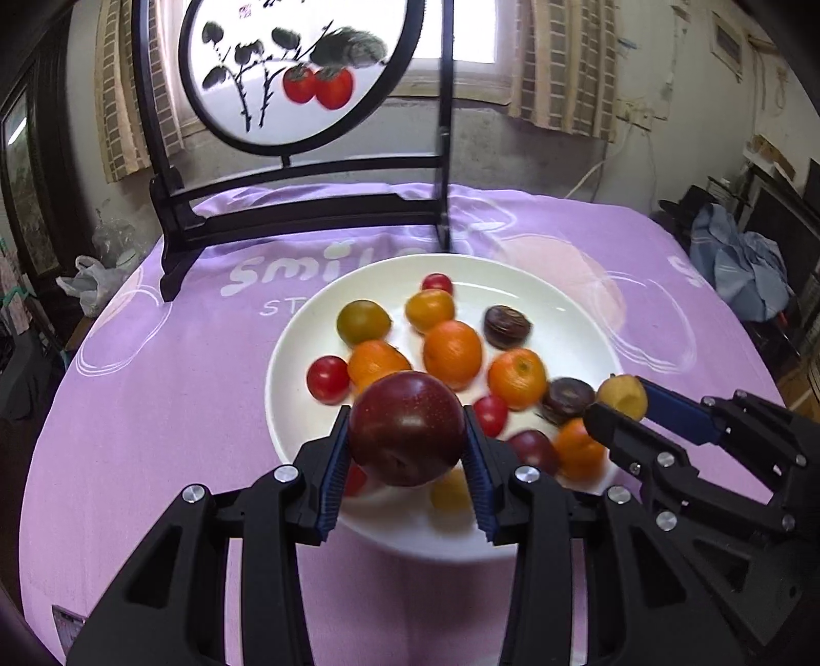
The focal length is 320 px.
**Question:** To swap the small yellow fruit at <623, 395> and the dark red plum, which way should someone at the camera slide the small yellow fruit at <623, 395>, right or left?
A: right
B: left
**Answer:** B

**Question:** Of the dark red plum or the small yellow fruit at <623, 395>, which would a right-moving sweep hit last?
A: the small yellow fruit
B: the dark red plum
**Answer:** A

